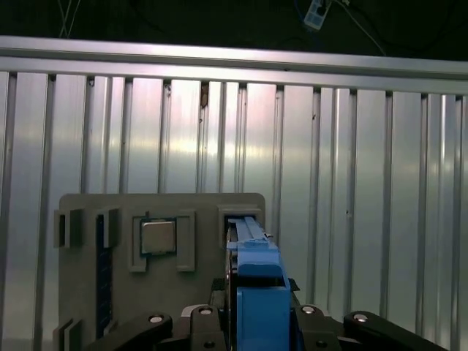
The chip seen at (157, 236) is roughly 3.2 centimeters across.
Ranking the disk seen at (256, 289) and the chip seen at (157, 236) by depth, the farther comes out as the chip.
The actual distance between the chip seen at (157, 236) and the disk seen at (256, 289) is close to 18.5 centimeters.
